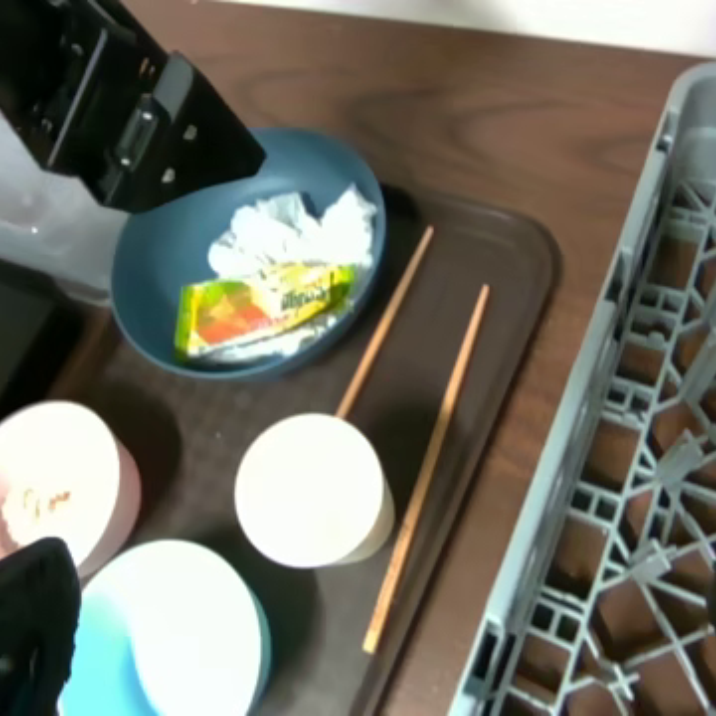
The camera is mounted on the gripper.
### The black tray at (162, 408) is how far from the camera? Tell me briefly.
About 0.459 meters.

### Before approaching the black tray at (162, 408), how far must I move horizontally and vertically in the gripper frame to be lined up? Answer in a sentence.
It's 0.160 meters left and 0.154 meters down in the gripper's frame.

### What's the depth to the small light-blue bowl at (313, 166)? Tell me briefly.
About 0.479 meters from the camera.

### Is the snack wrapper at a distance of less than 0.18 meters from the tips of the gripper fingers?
No.

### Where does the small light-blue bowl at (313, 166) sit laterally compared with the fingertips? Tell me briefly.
Just about 0.055 meters left.

